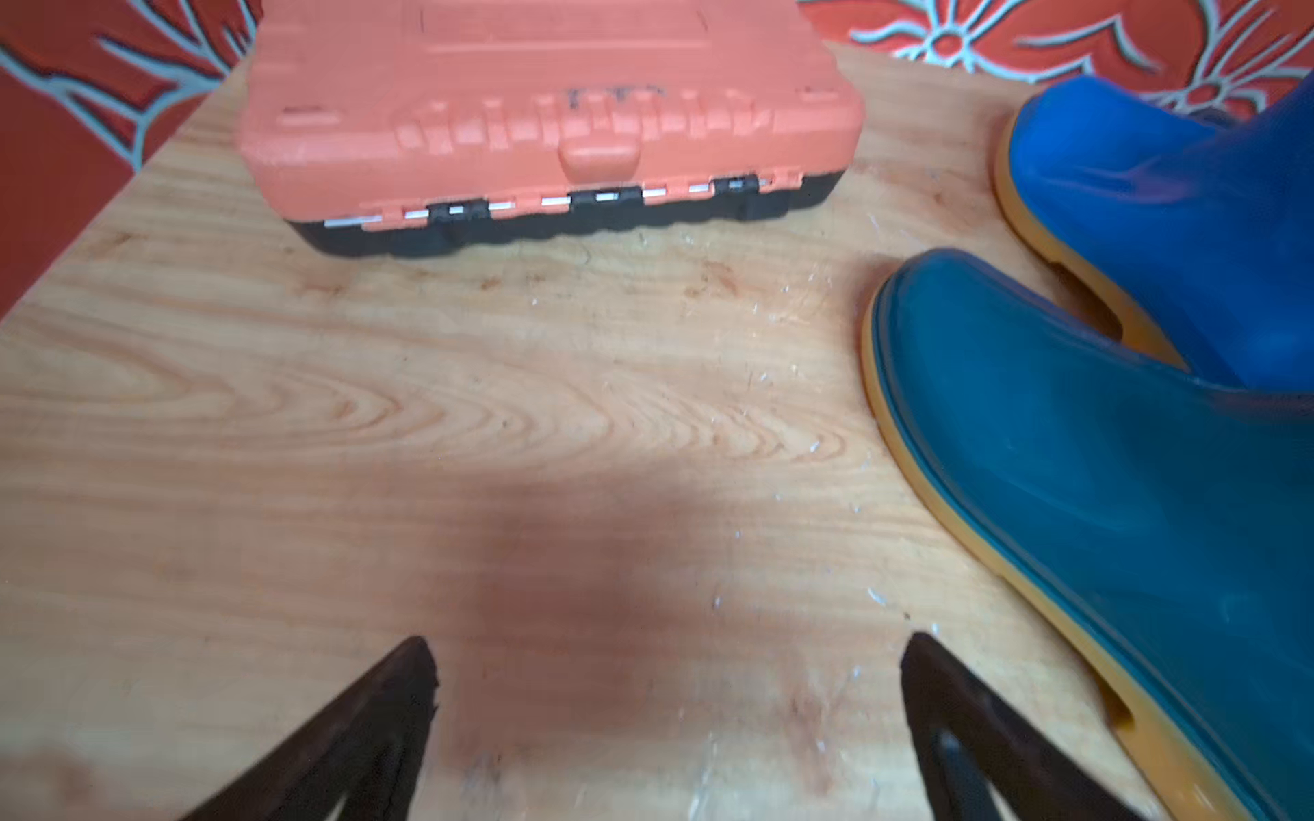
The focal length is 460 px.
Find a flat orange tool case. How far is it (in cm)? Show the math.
Pixel: (549, 107)
Edges: (239, 128), (861, 128)
Apparent span = 861 - 239 = 622 px
True span ~ 25.2 cm
Distance from the camera = focal length * true span / apparent span = 460 * 25.2 / 622 = 18.6 cm
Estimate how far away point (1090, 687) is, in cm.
16.4
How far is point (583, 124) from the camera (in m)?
0.187
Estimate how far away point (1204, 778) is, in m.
0.138
